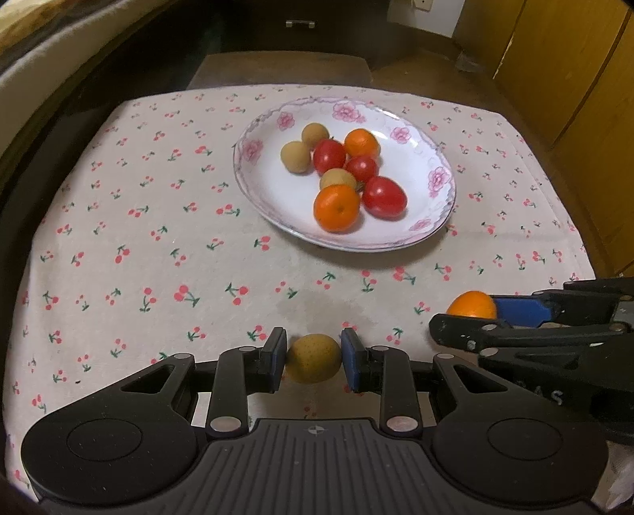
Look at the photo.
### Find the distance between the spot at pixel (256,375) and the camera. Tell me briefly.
The camera is 10.3 cm from the spot at pixel (256,375).

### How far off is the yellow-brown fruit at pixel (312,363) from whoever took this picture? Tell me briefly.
Close to 14.0 cm.

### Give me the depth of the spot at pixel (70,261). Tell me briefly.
I'd estimate 19.2 cm.

